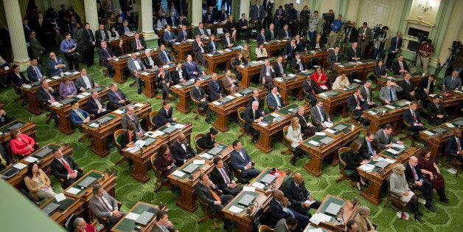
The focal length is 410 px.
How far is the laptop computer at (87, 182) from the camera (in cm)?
730.5
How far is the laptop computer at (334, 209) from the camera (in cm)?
697.7
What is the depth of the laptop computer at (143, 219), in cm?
645.3
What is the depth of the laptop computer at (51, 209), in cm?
655.5
